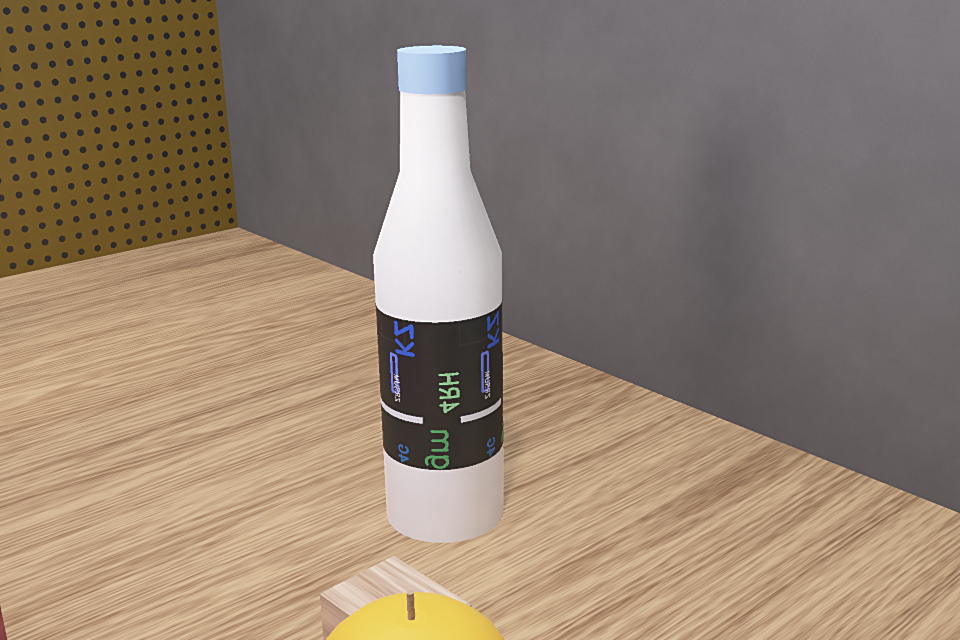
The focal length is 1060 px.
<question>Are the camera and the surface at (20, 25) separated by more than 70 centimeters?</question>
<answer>yes</answer>
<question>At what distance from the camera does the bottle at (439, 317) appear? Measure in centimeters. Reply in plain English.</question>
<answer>That's 47.5 centimeters.</answer>
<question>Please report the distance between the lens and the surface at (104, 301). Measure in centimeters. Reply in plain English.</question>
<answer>I'd say 85.4 centimeters.</answer>
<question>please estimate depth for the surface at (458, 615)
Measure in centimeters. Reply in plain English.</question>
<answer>About 35.4 centimeters from the camera.</answer>
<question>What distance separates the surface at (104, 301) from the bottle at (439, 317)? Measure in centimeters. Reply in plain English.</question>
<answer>My estimate is 47.4 centimeters.</answer>
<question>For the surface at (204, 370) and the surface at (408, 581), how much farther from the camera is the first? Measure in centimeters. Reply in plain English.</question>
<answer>By about 27.5 centimeters.</answer>
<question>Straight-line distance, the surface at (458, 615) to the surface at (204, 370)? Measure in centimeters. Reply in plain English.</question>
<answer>Around 41.2 centimeters.</answer>
